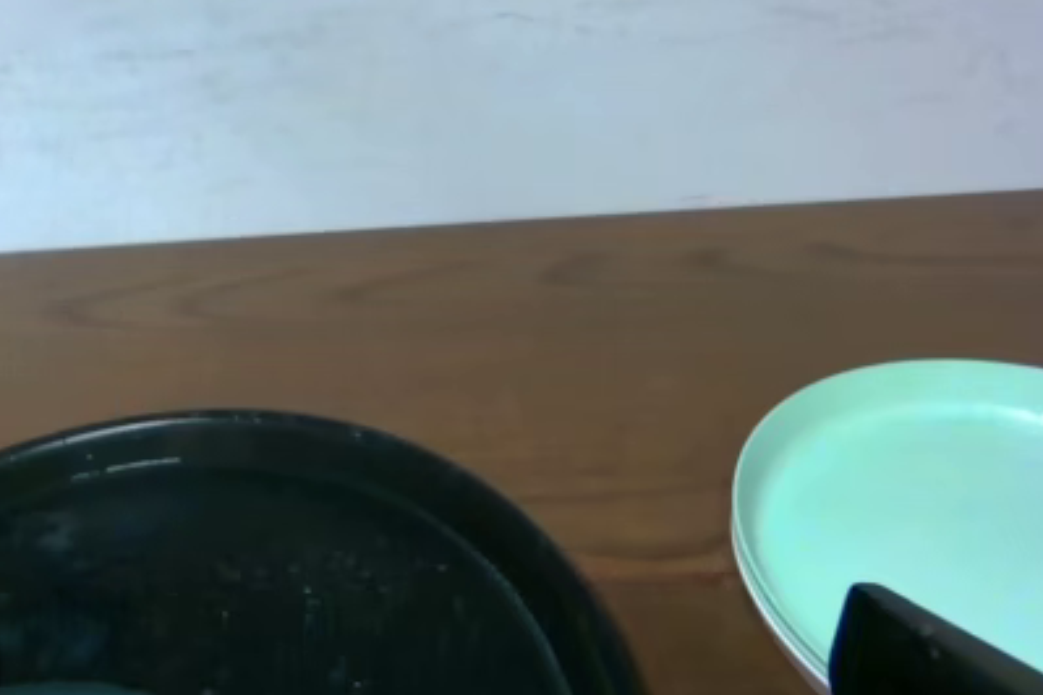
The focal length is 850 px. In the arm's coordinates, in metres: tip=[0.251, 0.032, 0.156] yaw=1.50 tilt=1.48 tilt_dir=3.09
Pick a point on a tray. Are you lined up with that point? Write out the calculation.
Tray: at (226, 589)
Where the gripper would land if it went straight down: below the picture
Offset right in the picture ≈ -0.092 m
Offset up in the picture ≈ 0.171 m
Picture right, in the arm's axes = (cos(yaw), sin(yaw)) = (cos(1.50), sin(1.50)) = (0.071, 0.997)
Picture up, in the arm's axes = (-sin(yaw), cos(yaw)) = (-0.997, 0.071)
Move = offset right × picture right + offset up × picture up = -0.092 × (0.071, 0.997) + 0.171 × (-0.997, 0.071) = (-0.177, -0.080) m
Goal = tip + move = (0.251, 0.032) + (-0.177, -0.080) = (0.074, -0.048) m
Length of the move = √((-0.177)² + (-0.080)²) = 0.194 m
Lined up (within 0.02 m)? 0.194 ≥ 0.02, so no
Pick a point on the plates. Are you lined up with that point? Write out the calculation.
Plates: at (984, 510)
Where the gripper would land if it went straight down: below the picture
Offset right in the picture ≈ 0.186 m
Offset up in the picture ≈ 0.170 m
Picture right, in the arm's axes = (cos(yaw), sin(yaw)) = (cos(1.50), sin(1.50)) = (0.071, 0.997)
Picture up, in the arm's axes = (-sin(yaw), cos(yaw)) = (-0.997, 0.071)
Move = offset right × picture right + offset up × picture up = 0.186 × (0.071, 0.997) + 0.170 × (-0.997, 0.071) = (-0.156, 0.198) m
Goal = tip + move = (0.251, 0.032) + (-0.156, 0.198) = (0.095, 0.230) m
Length of the move = √((-0.156)² + 0.198²) = 0.252 m
Lined up (within 0.02 m)? 0.252 ≥ 0.02, so no
